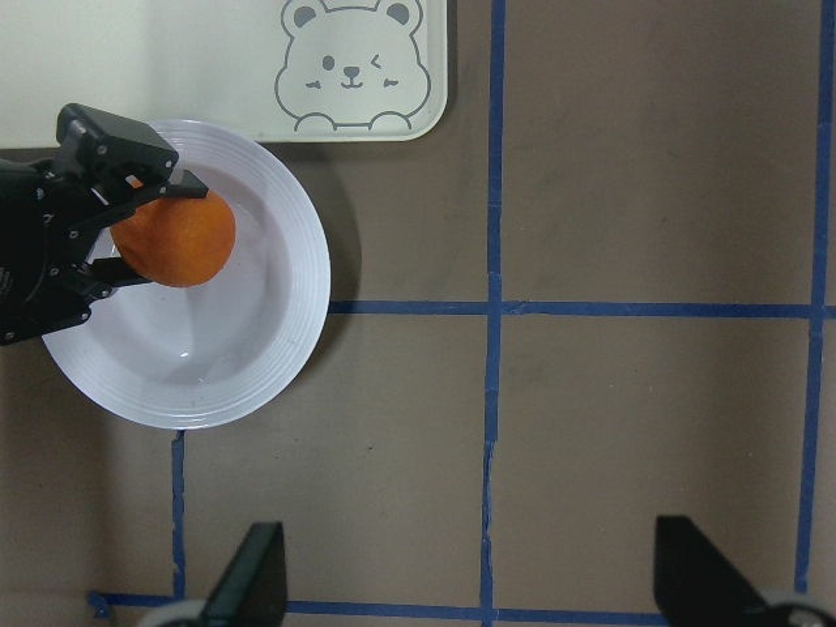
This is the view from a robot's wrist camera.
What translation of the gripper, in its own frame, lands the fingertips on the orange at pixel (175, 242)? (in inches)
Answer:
Left: 6.5 inches / up: 3.2 inches / forward: 8.9 inches.
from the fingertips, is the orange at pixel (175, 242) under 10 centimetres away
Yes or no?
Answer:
No
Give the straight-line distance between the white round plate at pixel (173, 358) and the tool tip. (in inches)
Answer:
About 14.3 inches.
